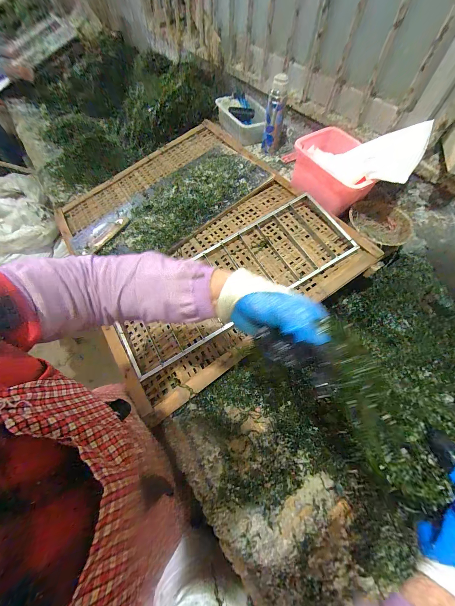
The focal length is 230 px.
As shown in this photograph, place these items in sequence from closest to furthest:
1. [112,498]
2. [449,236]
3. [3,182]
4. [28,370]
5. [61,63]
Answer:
[112,498] < [28,370] < [449,236] < [3,182] < [61,63]

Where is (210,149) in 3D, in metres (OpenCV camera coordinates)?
(-0.070, -0.648, 0.992)

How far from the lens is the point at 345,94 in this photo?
79.7cm

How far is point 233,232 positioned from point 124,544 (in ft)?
2.349

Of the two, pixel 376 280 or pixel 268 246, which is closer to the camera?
pixel 268 246

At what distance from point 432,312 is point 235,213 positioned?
0.702m

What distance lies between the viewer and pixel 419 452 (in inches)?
9.73

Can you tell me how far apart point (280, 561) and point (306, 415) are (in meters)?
0.273

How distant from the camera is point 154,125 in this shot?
124.4 cm

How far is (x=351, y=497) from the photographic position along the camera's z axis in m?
0.512

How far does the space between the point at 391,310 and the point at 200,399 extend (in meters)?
0.632

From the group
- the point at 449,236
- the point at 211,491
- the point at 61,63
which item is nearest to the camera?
the point at 211,491

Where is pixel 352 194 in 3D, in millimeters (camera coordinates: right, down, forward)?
(383, -335, 721)

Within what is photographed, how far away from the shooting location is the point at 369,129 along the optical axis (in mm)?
780

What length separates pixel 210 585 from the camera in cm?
64.0

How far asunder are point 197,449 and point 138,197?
2.913ft

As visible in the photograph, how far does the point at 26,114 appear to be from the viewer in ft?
5.440

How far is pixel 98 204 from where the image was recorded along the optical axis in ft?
3.173

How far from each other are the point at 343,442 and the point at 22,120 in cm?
250.4

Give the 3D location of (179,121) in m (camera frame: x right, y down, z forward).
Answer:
(-0.245, -0.938, 1.208)

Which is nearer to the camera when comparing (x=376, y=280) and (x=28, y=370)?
(x=28, y=370)

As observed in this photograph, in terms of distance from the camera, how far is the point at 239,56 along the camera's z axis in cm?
103.5

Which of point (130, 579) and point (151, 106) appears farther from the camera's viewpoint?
point (151, 106)
